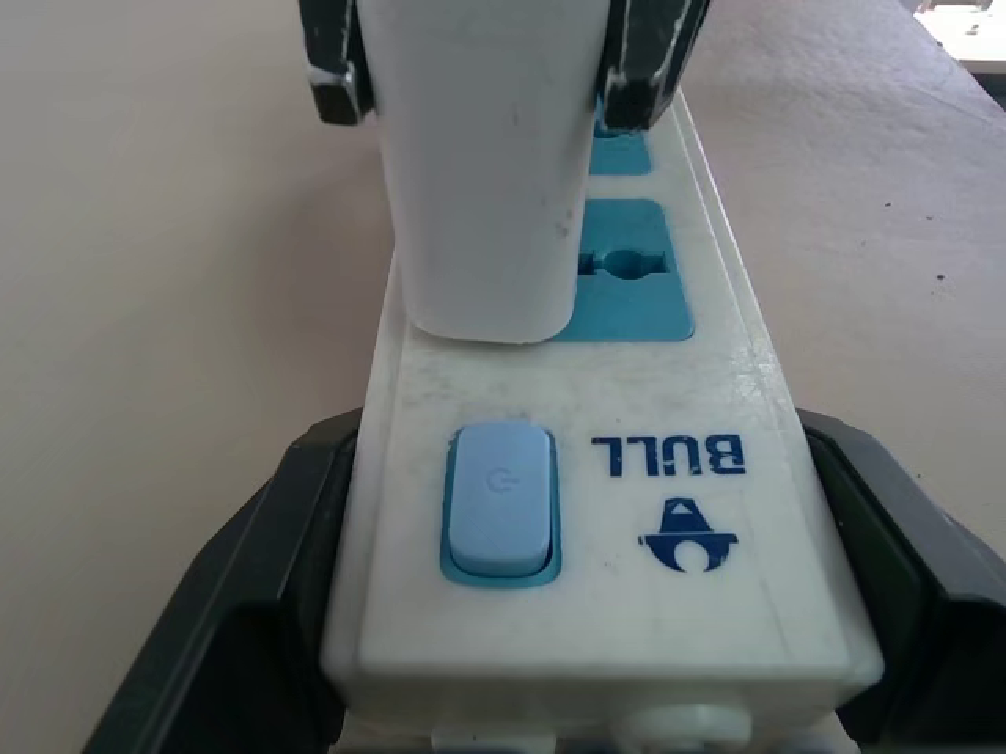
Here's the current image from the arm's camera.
What's the depth to the white charger? Measure in millimeters. Digits only.
Answer: 69
What's the depth to the blue switch? Measure in millimeters. Digits only.
Answer: 70
What's the depth to the power strip? Measure in millimeters. Digits only.
Answer: 71
Can I get the width of the blue switch? Measure in millimeters. Digits only.
Answer: 12
The blue switch — real length? Measure in millimeters. Digits only.
Answer: 19
Checking: how far is the power strip from the blue switch? Measure in millimeters. Digits only.
Answer: 22
